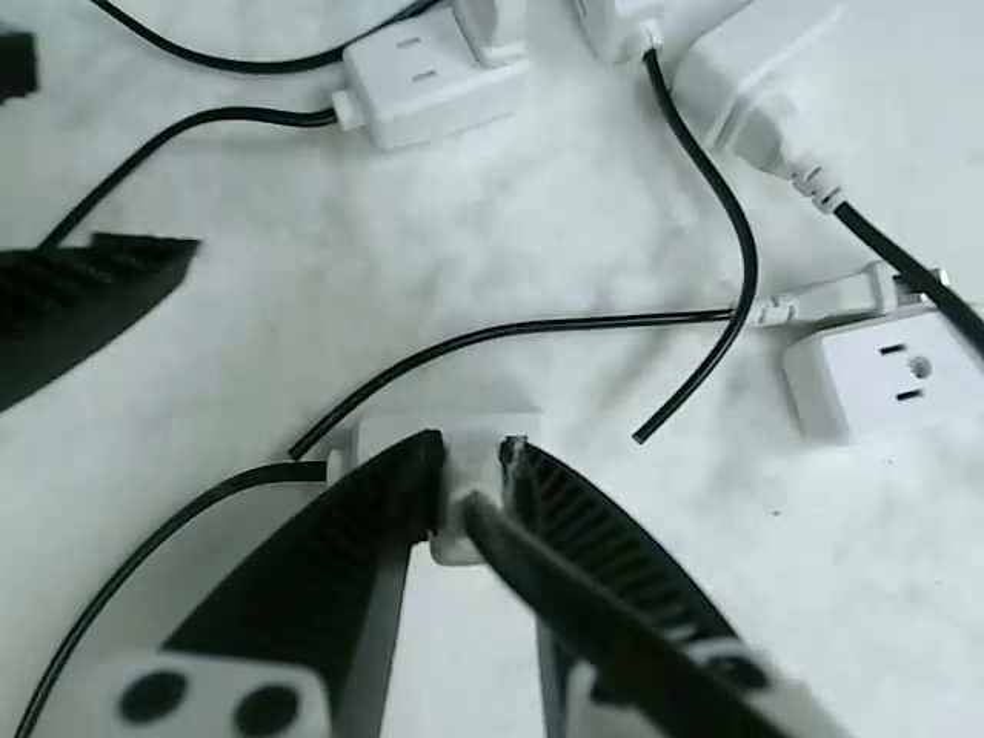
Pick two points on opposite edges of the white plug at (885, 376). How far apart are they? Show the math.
Real span ≈ 2.8 cm
Edges: (875, 321), (896, 429)
Span in pixels = √((896 - 875)² + (429 - 321)²) = 110 px
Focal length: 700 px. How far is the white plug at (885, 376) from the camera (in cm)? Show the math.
Distance from the camera = focal length · real span / span in pixels = 700 · 2.8 / 110 = 17.8 cm
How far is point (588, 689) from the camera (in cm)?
7.7
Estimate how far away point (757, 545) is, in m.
0.183
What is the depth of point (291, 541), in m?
0.101
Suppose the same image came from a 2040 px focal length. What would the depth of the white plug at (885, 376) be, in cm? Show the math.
Distance from the camera = focal length · real span / span in pixels = 2040 · 2.8 / 110 = 51.9 cm
